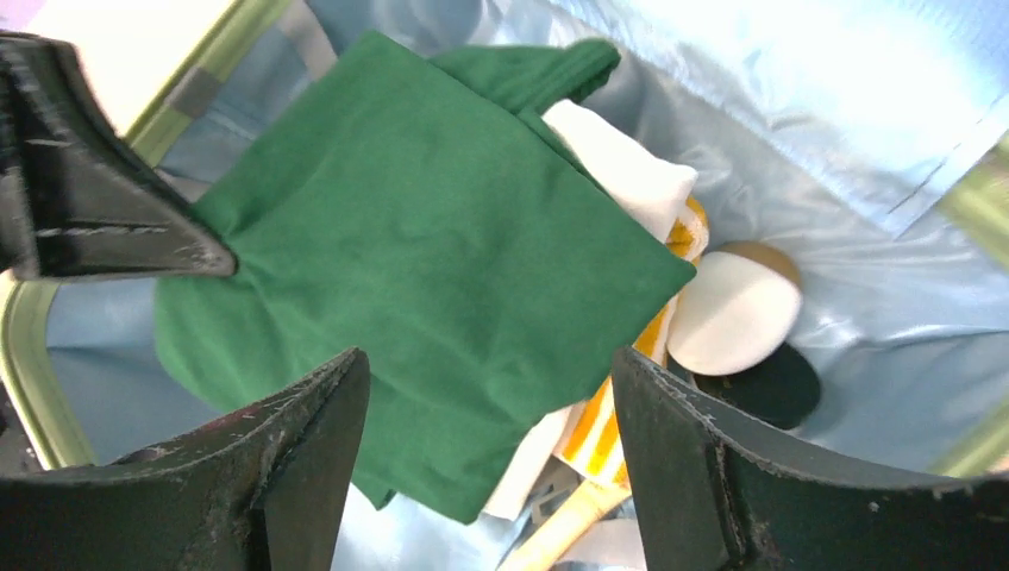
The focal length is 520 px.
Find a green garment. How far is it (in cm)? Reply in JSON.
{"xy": [439, 250], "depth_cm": 22.8}
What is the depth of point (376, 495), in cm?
32.3
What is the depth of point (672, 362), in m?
0.27
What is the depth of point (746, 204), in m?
0.30
